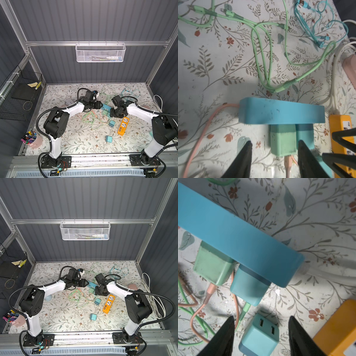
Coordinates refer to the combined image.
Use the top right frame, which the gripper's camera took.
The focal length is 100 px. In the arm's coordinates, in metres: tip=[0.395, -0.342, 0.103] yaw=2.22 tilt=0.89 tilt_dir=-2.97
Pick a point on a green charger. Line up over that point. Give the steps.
Green charger: at (282, 138)
Spot straight below the gripper: (249, 135)
Error right in the image ≈ 0.043 m
Error up in the image ≈ -0.005 m
Image right, in the arm's axes = (cos(yaw), sin(yaw)) = (cos(2.22), sin(2.22)) = (-0.605, 0.797)
Image up, in the arm's axes = (-sin(yaw), cos(yaw)) = (-0.797, -0.605)
Move = error right × image right + error up × image up = 0.043 × (-0.605, 0.797) + (-0.005) × (-0.797, -0.605) = (-0.022, 0.037) m
New position = tip + move = (0.395, -0.342) + (-0.022, 0.037) = (0.373, -0.305) m
Length of the move = √((-0.022)² + 0.037²) = 0.043 m
Lined up before the move (within 0.02 m)? 0.043 ≥ 0.02, so no
